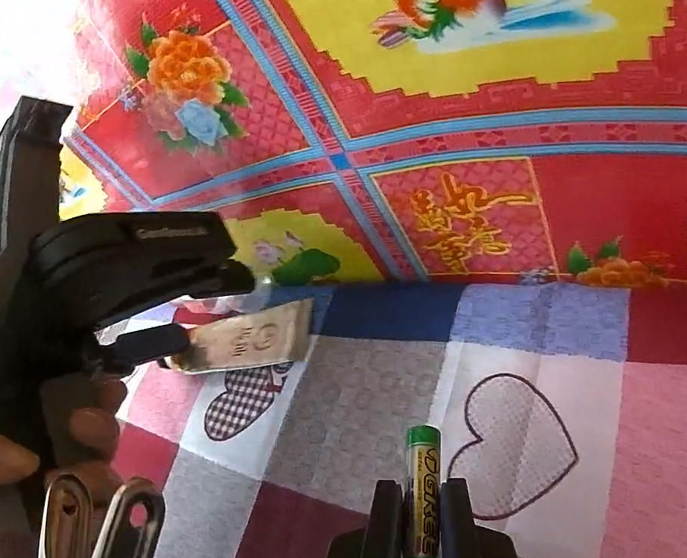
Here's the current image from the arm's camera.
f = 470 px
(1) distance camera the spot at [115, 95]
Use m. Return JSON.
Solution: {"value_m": 0.197}
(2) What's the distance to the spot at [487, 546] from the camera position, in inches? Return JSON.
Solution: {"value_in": 3.2}
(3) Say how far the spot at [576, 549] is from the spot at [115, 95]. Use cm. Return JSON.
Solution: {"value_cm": 26.9}
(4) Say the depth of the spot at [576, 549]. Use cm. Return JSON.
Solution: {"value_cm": 11.6}
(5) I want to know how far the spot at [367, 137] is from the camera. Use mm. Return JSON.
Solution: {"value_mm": 174}
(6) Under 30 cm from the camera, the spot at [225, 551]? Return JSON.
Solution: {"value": true}
